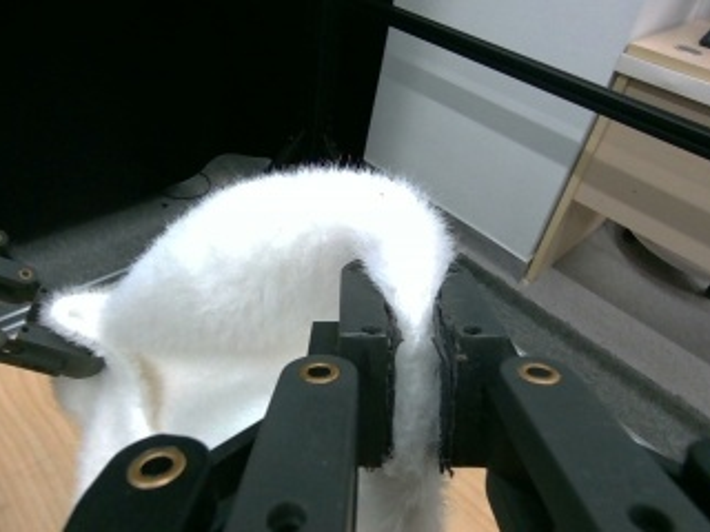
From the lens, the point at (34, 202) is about 1.36 metres away.
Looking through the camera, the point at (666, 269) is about 1.66 metres away.
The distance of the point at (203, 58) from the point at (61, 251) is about 0.72 metres.
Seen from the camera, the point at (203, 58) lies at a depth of 1.46 metres.
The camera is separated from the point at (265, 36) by 1.55 metres.
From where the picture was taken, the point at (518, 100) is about 1.32 metres away.
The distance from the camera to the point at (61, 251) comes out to 1.45 metres.
